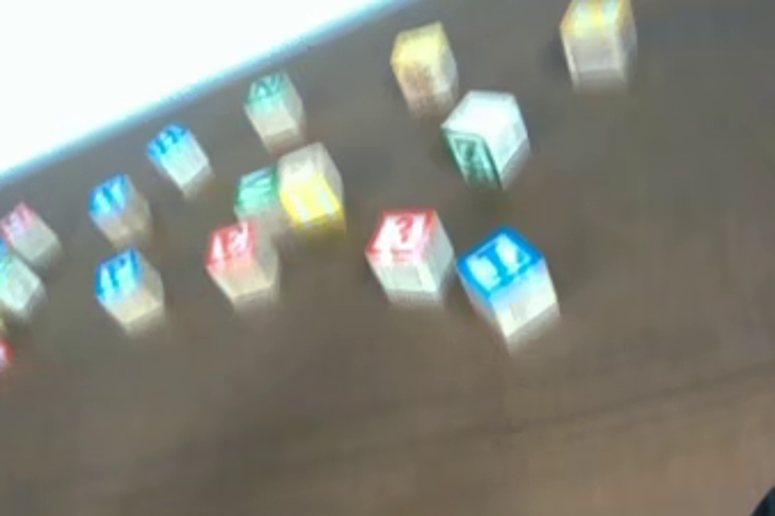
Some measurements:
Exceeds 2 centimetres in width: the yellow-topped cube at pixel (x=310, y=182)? yes
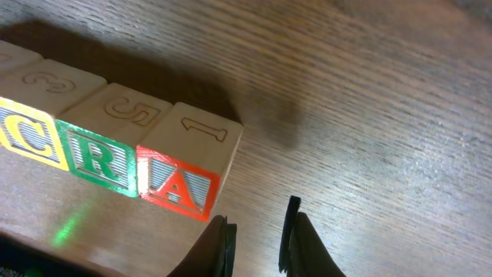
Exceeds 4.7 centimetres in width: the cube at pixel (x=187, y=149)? no
